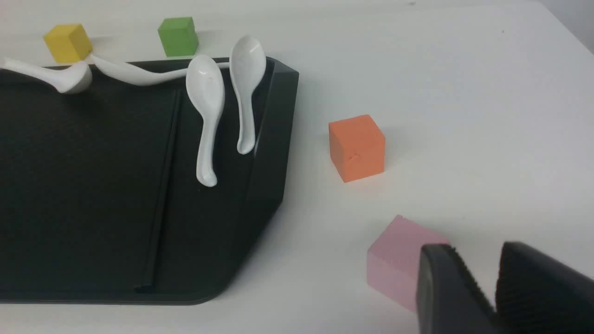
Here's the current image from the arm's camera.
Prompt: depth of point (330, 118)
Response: 38.4cm

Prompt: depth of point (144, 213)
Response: 31.1cm

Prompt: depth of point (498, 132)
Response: 34.6cm

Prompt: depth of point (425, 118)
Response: 37.0cm

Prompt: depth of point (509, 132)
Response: 34.4cm

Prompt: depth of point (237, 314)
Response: 24.9cm

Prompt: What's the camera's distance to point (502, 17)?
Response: 49.7cm

